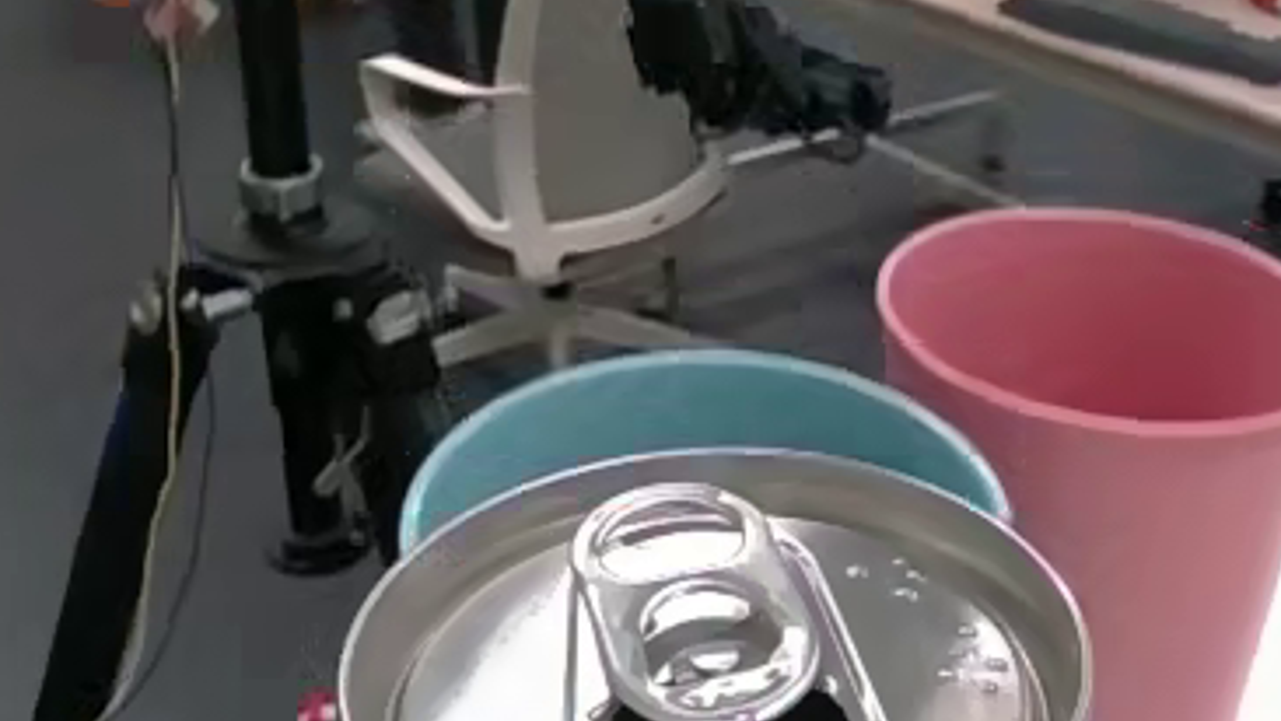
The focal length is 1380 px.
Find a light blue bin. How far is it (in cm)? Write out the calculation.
Position in the image: (673, 400)
Opposite edges: (431, 455), (948, 428)
Apparent size = √((948 − 431)² + (455 − 428)²) = 518 px
Real size ≈ 15.2 cm
Depth = focal length × real size / apparent size = 1380 × 15.2 / 518 = 40.5 cm
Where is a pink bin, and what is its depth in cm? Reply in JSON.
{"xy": [1086, 330], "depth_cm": 56.6}
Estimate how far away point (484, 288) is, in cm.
245.0
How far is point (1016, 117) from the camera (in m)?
3.785
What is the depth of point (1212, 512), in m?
0.432
